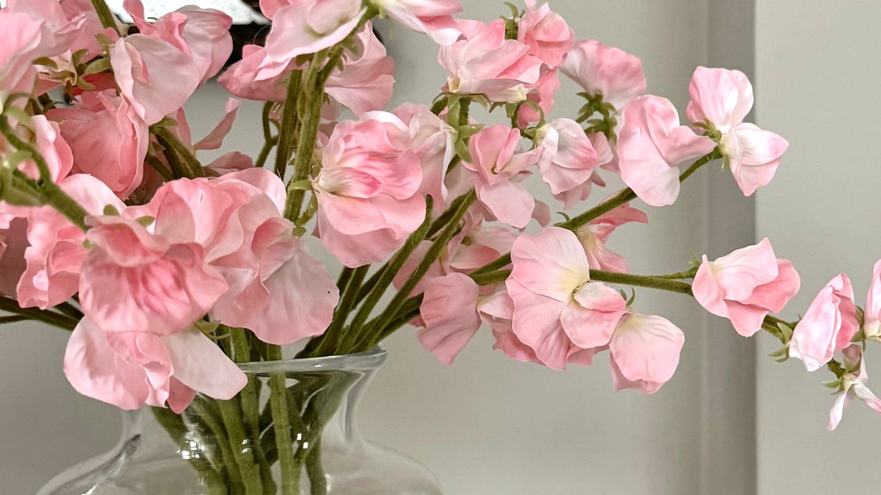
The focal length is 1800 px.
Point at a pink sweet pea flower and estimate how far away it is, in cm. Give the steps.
Position in the image: (249, 253)
Edge pixels: (186, 180), (319, 334)
Size in pixels = sqrt((319 - 186)^2 + (334 - 180)^2) = 203 px
Actual size: about 7.4 cm
Distance = focal length * actual size / size in pixels = 1800 * 7.4 / 203 = 65.6 cm
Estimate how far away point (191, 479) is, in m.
0.769
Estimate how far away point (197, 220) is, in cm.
62.3
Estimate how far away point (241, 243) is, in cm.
63.8
